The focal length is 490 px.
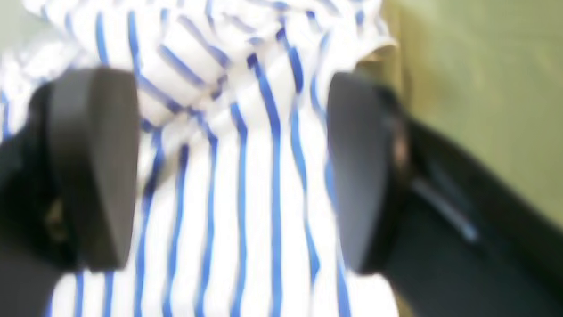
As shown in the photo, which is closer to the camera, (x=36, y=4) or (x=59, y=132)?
(x=59, y=132)

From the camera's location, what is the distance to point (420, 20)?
267mm

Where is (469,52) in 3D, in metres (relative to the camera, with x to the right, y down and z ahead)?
(0.093, -0.053, 0.253)

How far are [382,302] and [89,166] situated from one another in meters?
0.168

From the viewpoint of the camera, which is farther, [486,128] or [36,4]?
[36,4]

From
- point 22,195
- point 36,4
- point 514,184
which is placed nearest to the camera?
point 22,195

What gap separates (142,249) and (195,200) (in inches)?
1.48

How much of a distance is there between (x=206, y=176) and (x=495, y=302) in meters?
0.204

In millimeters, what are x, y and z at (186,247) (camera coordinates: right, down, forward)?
(-49, 45, 248)

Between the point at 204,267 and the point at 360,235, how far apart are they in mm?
160

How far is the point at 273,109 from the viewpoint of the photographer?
0.263 metres

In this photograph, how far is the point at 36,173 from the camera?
0.080 m

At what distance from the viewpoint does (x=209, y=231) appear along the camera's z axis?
248 millimetres

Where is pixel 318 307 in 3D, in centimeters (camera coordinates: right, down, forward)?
(1.6, 6.6, 22.3)

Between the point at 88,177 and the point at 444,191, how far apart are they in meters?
0.058

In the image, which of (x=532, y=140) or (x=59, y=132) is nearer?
(x=59, y=132)

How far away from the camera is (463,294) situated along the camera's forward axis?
0.248 feet

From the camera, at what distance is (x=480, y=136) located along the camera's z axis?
0.778 ft

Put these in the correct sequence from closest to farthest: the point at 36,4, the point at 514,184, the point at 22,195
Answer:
the point at 22,195
the point at 514,184
the point at 36,4

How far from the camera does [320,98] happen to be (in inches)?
9.94

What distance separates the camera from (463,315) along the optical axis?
0.250 ft

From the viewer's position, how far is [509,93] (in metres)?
0.241

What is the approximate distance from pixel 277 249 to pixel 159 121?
0.099 metres
